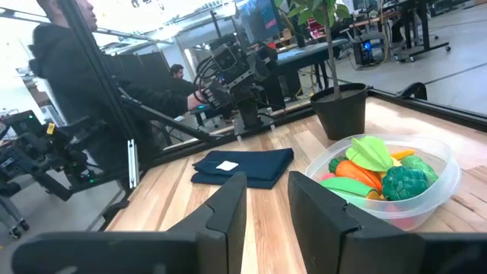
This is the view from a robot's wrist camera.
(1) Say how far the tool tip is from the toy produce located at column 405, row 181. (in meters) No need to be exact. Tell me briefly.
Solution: My estimate: 0.23m.
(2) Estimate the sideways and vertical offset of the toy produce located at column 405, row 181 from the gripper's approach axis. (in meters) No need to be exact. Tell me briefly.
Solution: Shift 0.17m to the right and 0.08m down.
